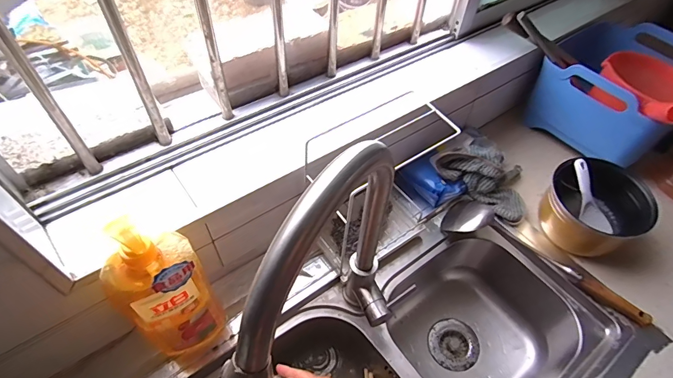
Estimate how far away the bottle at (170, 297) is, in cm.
52.8
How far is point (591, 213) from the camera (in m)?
0.695
